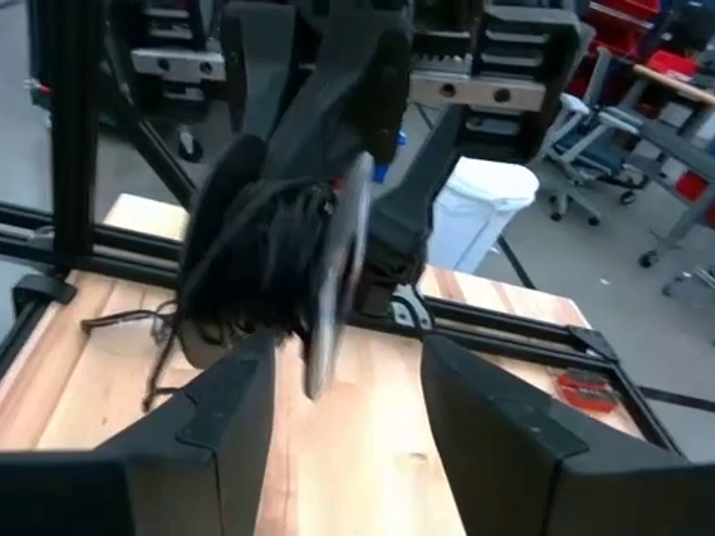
Prompt: how far forward must the claw go to be level with the grey disc at pixel column 331, row 291
A rough figure will do. Reply in plain English.
Response: 0.02 m more.

